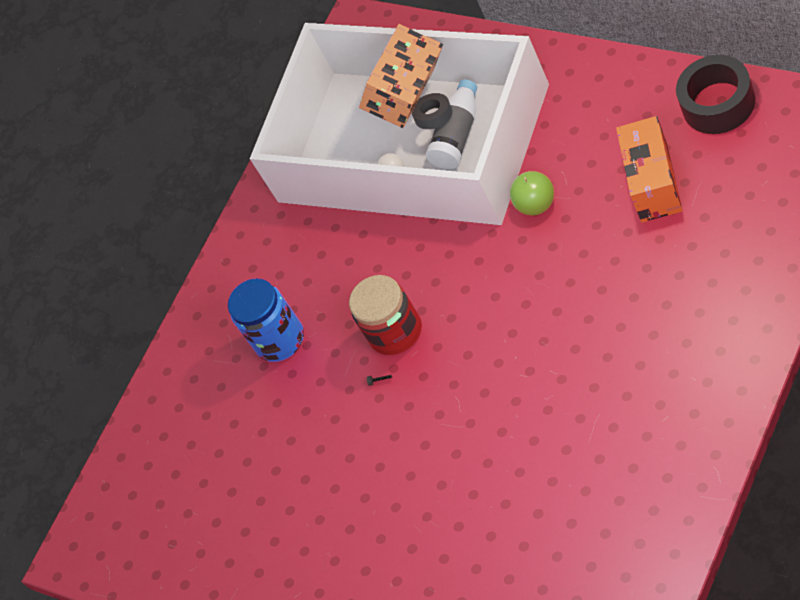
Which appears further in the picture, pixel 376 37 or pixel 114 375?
pixel 114 375

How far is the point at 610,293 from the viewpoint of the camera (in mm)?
2934

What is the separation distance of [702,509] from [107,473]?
0.900 m

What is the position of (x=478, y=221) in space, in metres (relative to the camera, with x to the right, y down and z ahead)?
(0.117, -0.117, 3.070)

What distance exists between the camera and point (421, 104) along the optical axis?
10.269 feet

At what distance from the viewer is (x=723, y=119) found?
299.0 cm

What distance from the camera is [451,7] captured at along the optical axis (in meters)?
4.228

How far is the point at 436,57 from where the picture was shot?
3.109m

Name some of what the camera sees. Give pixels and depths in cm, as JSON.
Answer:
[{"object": "box", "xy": [400, 76], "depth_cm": 307.4}, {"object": "jar", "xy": [265, 319], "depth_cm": 296.8}]

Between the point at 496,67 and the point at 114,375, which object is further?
the point at 114,375

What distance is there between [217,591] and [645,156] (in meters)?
0.869

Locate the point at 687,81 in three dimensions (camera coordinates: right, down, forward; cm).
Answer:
(42.4, -32.2, 302.6)

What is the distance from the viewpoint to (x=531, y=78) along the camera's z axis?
310.1 cm

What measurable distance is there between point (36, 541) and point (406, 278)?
1164 millimetres

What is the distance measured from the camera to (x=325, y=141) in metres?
3.248

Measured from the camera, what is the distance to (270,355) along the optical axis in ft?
9.962

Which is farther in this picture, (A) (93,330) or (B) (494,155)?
(A) (93,330)

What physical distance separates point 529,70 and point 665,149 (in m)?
0.263
